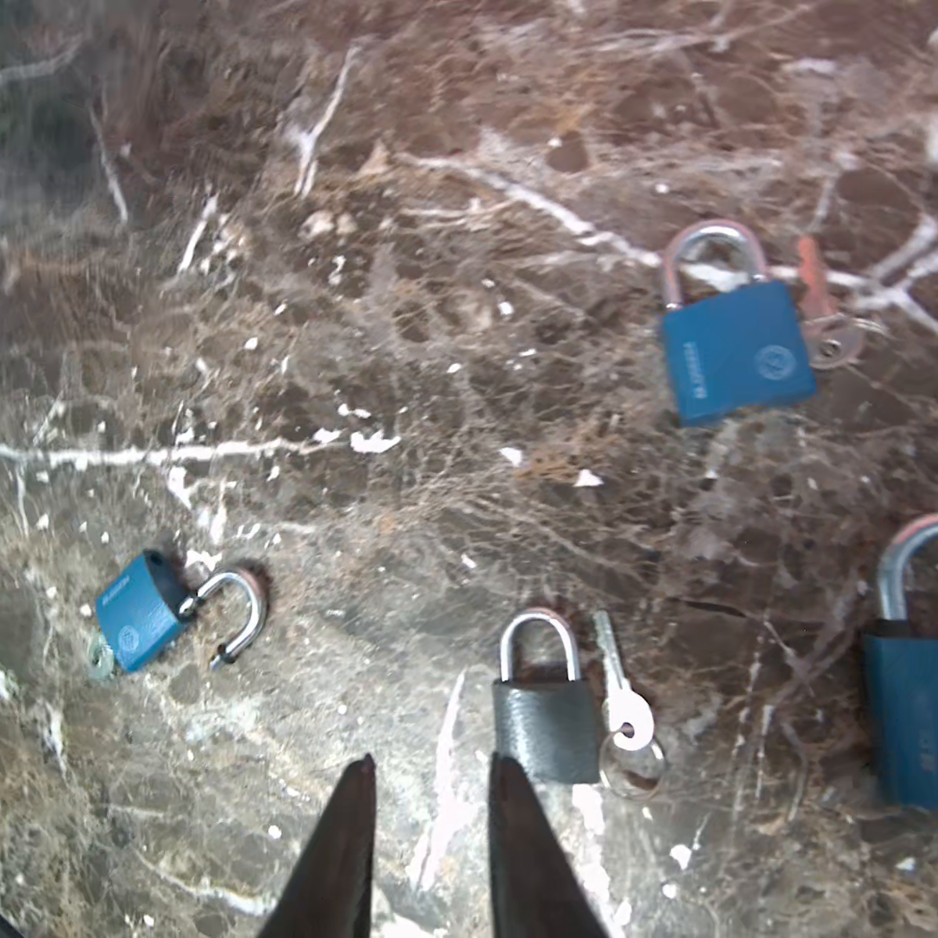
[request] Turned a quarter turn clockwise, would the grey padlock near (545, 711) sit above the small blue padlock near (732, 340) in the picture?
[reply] Yes
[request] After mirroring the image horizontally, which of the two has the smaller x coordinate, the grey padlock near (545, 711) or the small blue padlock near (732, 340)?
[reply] The small blue padlock
